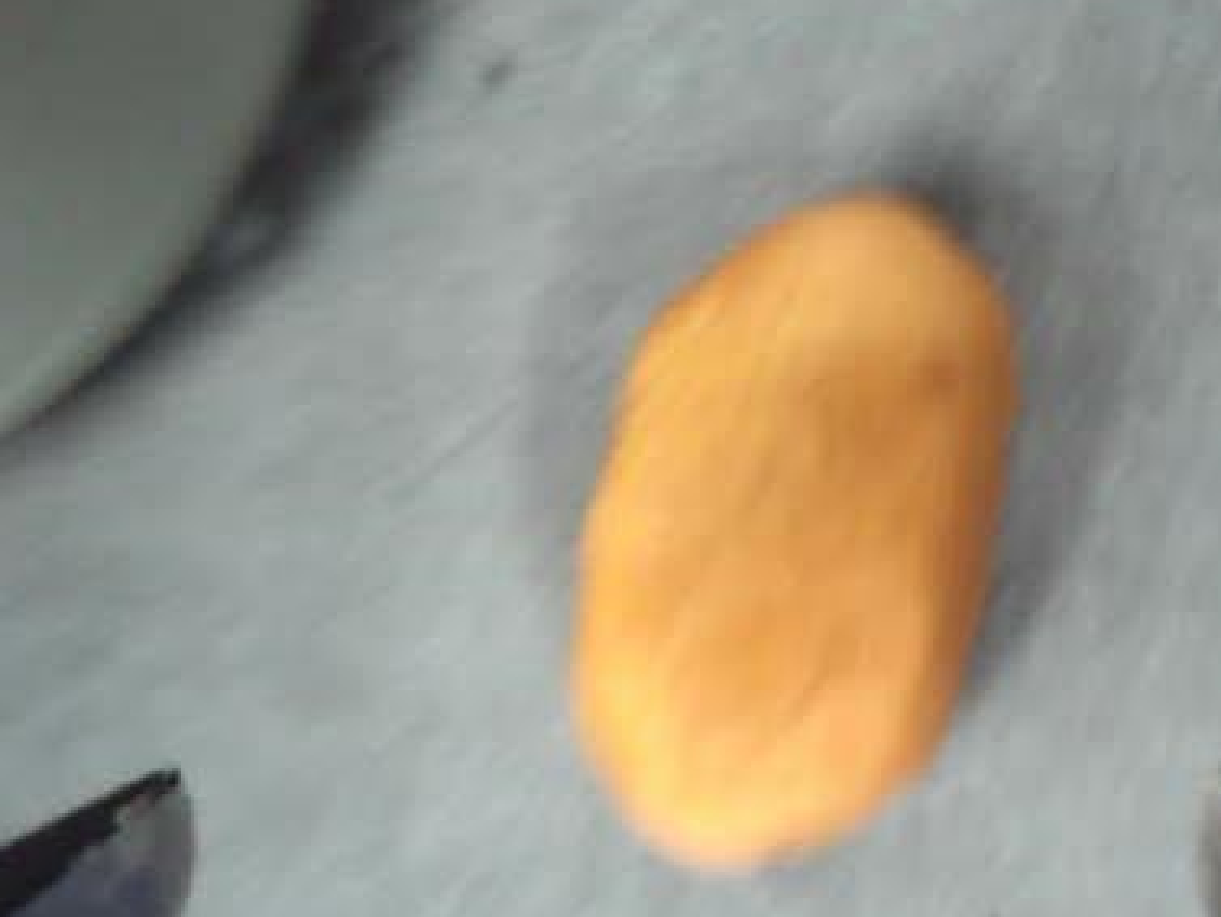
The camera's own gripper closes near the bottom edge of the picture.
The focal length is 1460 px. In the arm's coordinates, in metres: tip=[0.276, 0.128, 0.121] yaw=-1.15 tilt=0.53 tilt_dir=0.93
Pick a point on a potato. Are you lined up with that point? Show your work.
Potato: at (801, 529)
Spot straight below the gripper: (883, 801)
Offset right in the picture ≈ -0.009 m
Offset up in the picture ≈ 0.036 m
Picture right, in the arm's axes = (cos(yaw), sin(yaw)) = (cos(-1.15), sin(-1.15)) = (0.408, -0.913)
Picture up, in the arm's axes = (-sin(yaw), cos(yaw)) = (0.913, 0.408)
Move = offset right × picture right + offset up × picture up = -0.009 × (0.408, -0.913) + 0.036 × (0.913, 0.408) = (0.029, 0.023) m
New position = tip + move = (0.276, 0.128) + (0.029, 0.023) = (0.305, 0.151) m
Length of the move = √(0.029² + 0.023²) = 0.037 m
Lined up (within 0.02 m)? 0.037 ≥ 0.02, so no
